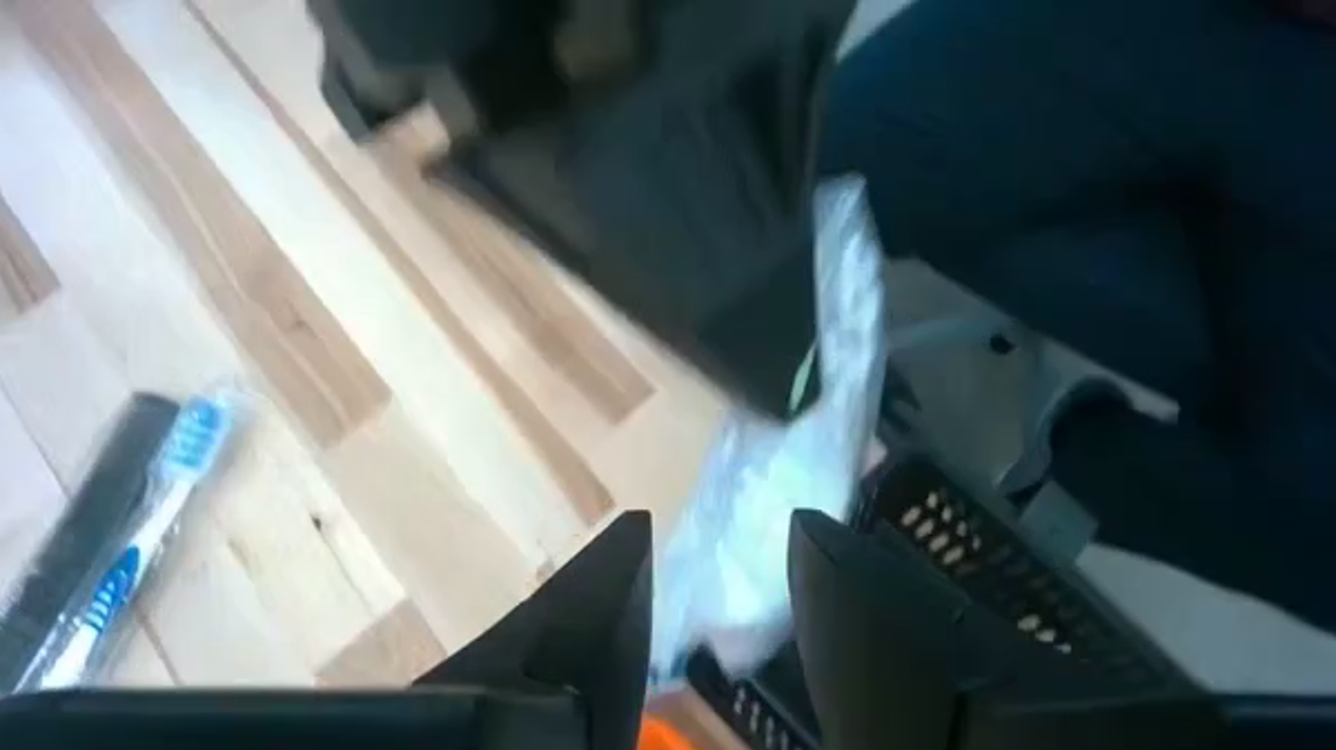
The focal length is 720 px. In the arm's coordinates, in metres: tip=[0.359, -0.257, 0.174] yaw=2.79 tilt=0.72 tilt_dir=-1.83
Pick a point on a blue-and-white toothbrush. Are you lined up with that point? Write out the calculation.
Blue-and-white toothbrush: at (194, 446)
Spot straight below the gripper: (732, 567)
Offset right in the picture ≈ -0.220 m
Offset up in the picture ≈ 0.069 m
Picture right, in the arm's axes = (cos(yaw), sin(yaw)) = (cos(2.79), sin(2.79)) = (-0.939, 0.344)
Picture up, in the arm's axes = (-sin(yaw), cos(yaw)) = (-0.344, -0.939)
Move = offset right × picture right + offset up × picture up = -0.220 × (-0.939, 0.344) + 0.069 × (-0.344, -0.939) = (0.183, -0.140) m
Goal = tip + move = (0.359, -0.257) + (0.183, -0.140) = (0.542, -0.397) m
Length of the move = √(0.183² + (-0.140)²) = 0.230 m
Lined up (within 0.02 m)? 0.230 ≥ 0.02, so no
